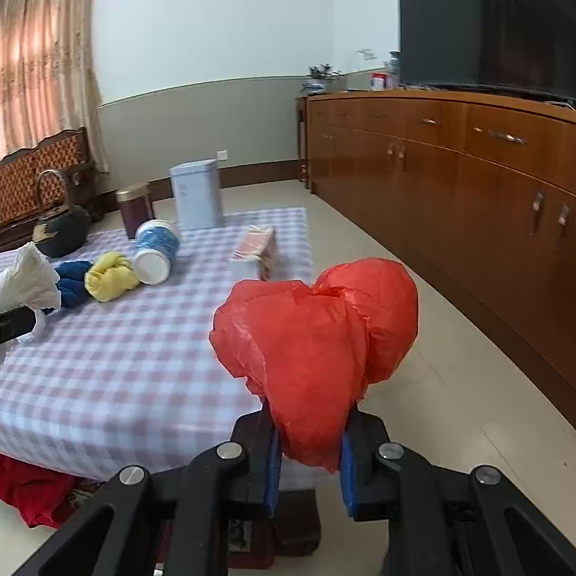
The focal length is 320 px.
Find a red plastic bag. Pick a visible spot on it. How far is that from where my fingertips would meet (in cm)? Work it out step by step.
Where the fingertips would meet: at (309, 394), depth ≈ 12.9 cm
Red plastic bag: at (307, 350), depth ≈ 10.5 cm
Ahead = object depth − fingertip depth = 10.5 − 12.9 = -2.4 cm
Right of the fingertips ≈ -0.1 cm
Down from the fingertips ≈ -2.2 cm
Total distance = √(ahead² + right² + down²) = √((-2.4)² + (-0.1)² + (-2.2)²) = 3.3 cm
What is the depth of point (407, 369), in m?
0.879
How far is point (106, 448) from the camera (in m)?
0.217
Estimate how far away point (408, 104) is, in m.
1.043
